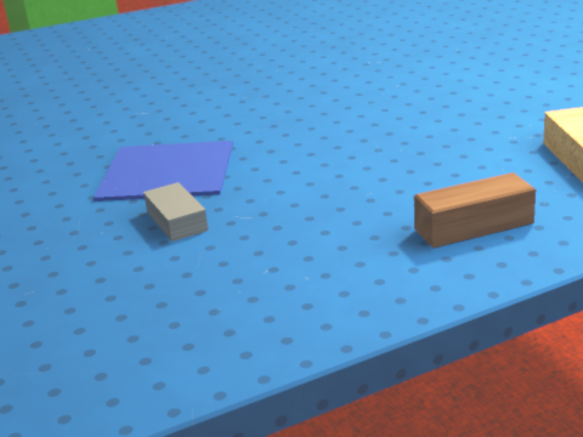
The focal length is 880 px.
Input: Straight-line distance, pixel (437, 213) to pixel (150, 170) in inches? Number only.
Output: 10.6
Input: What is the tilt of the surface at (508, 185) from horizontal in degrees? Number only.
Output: 0
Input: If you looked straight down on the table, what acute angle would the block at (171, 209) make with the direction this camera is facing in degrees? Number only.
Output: 24
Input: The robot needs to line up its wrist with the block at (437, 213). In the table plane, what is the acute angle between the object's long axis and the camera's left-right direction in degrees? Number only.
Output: 18
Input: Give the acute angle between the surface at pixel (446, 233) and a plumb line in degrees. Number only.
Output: 0
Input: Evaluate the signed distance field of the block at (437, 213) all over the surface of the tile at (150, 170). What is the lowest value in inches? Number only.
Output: 6.5
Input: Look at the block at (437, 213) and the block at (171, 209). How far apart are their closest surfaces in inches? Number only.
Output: 5.9
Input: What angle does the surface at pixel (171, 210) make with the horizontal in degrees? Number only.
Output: 0
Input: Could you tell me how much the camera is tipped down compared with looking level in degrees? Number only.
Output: 28
